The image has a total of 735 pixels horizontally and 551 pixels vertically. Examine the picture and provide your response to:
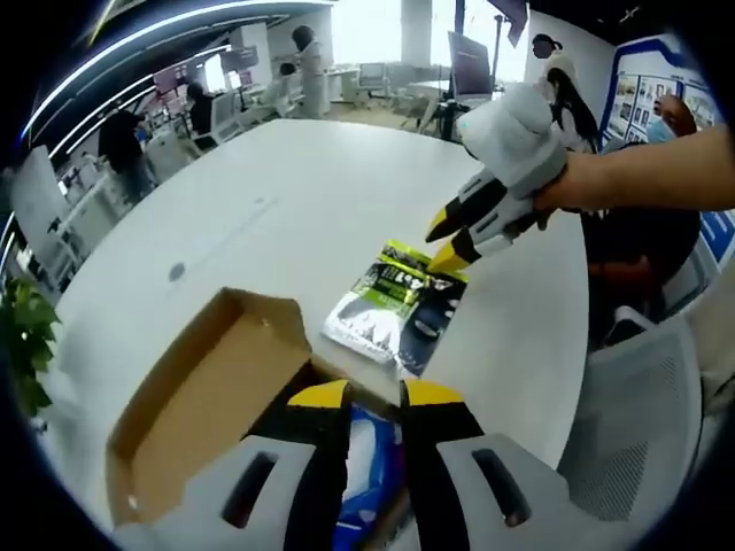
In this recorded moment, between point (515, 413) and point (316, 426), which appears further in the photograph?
point (515, 413)

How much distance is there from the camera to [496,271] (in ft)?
1.009

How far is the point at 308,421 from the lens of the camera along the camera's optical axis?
0.236ft

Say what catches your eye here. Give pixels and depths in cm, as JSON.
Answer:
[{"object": "pouch", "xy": [395, 307], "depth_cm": 27.4}]

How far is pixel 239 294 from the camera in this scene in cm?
21.4

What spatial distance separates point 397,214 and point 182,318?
0.372 m

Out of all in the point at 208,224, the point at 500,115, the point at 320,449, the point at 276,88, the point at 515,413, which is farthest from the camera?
the point at 276,88

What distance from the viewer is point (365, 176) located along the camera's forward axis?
0.464 m

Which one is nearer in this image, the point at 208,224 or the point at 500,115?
the point at 500,115

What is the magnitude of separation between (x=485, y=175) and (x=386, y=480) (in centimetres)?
28.3

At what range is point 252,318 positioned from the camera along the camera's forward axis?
23.0cm

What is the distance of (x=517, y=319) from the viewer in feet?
0.852

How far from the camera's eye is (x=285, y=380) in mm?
140

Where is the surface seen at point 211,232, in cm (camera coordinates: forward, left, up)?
(37.3, 30.6, 7.7)

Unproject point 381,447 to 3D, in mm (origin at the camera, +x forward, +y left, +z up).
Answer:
(138, -4, -121)

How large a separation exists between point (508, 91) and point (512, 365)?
0.261 meters

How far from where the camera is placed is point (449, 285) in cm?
29.2

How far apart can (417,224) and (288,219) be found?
0.692ft
